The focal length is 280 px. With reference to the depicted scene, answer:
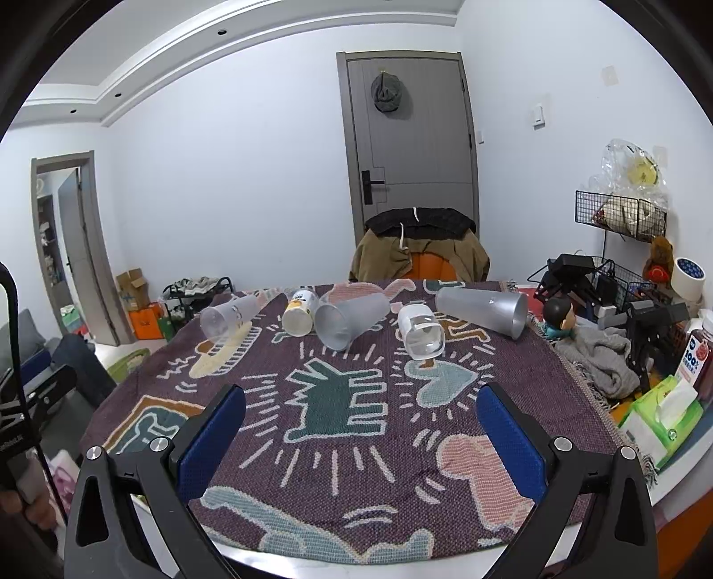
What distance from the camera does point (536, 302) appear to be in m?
0.544

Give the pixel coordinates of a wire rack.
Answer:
[619,214]

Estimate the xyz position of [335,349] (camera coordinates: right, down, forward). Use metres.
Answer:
(-0.045, 0.076, 0.480)

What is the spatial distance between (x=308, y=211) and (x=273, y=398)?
1.642 m

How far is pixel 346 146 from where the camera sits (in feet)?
5.228

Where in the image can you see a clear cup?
(229, 318)

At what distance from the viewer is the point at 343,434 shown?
30.6cm

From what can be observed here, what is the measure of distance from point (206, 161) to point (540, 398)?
7.513 ft

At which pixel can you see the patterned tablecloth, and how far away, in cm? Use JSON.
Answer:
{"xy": [338, 449], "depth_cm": 28.5}

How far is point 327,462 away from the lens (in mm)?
269

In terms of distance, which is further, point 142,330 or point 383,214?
point 142,330

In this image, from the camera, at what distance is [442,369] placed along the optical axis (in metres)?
0.399

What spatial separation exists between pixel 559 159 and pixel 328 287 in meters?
0.976

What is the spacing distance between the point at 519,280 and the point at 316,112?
1644mm

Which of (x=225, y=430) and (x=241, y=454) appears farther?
(x=241, y=454)

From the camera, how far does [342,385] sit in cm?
39.1

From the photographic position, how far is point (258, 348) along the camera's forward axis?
0.507 meters

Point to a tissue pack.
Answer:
(664,414)

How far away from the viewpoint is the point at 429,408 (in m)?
0.331

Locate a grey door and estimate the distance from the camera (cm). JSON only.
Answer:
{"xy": [410, 133], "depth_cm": 153.8}

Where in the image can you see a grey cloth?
(596,356)

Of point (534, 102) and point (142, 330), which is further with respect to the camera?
point (142, 330)

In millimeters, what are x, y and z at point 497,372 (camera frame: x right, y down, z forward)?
(208, 101, 372)
